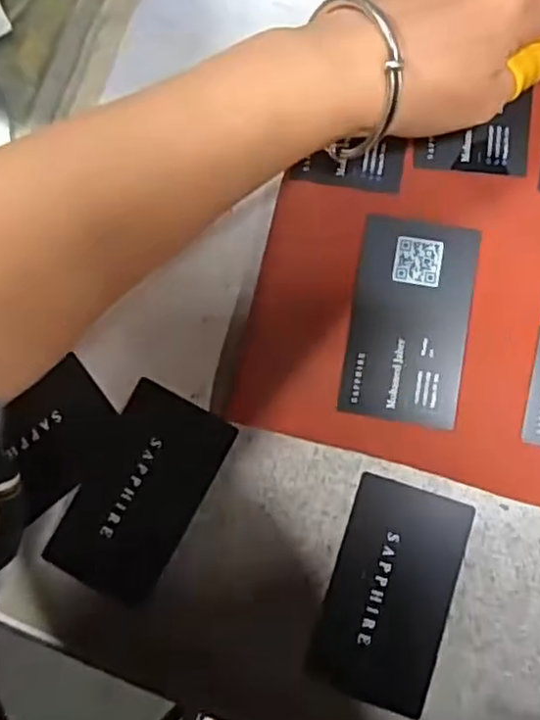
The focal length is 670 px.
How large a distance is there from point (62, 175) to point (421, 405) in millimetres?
169

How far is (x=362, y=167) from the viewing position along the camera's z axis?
0.292 metres

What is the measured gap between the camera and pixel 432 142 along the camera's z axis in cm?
28.7

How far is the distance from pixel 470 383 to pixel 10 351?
0.589ft

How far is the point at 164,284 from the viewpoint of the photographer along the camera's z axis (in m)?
0.318

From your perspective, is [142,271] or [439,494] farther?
[439,494]

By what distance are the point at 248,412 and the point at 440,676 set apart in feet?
0.442

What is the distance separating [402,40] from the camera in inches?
8.89

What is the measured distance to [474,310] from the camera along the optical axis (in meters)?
0.284

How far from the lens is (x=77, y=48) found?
324 millimetres

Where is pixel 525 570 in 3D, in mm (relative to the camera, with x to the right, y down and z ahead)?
(108, 88, 287)

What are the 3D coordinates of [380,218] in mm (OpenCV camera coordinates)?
(49, -63, 290)

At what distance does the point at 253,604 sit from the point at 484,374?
138 millimetres

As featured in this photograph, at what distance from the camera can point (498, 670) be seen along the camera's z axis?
0.946 feet

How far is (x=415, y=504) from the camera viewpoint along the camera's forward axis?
0.295 m

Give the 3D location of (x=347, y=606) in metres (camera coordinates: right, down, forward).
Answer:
(0.034, 0.103, 0.297)

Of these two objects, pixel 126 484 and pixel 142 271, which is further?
pixel 126 484

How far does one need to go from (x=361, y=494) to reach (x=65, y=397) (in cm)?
13.9

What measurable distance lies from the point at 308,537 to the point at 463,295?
0.124 meters

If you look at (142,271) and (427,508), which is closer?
(142,271)

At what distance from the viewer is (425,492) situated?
0.962ft
